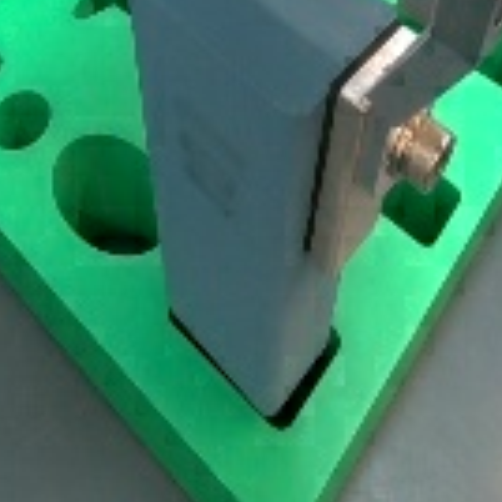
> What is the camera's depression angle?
~53°
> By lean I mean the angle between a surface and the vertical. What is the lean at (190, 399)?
~89°
